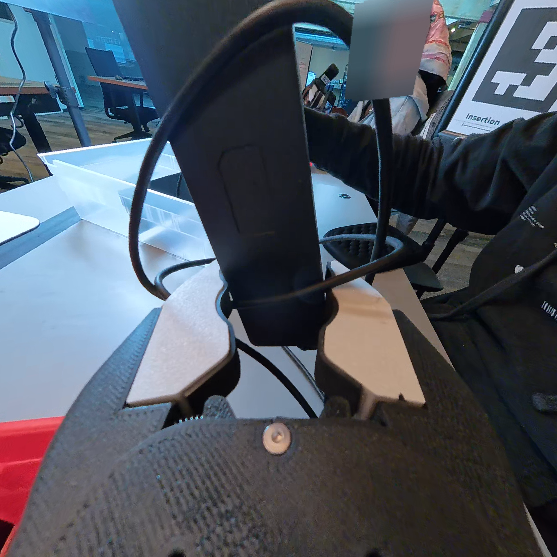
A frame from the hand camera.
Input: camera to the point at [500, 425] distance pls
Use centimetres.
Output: It's roughly 21.2cm from the lens.
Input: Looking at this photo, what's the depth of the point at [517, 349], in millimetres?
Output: The point at [517, 349] sits about 228mm away.
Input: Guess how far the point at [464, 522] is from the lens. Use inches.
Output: The point at [464, 522] sits about 1.6in away.
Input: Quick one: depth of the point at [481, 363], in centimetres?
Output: Looks like 24.8cm.
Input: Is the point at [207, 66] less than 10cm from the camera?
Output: yep
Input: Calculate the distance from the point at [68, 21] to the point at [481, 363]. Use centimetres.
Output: It's about 719.3cm.
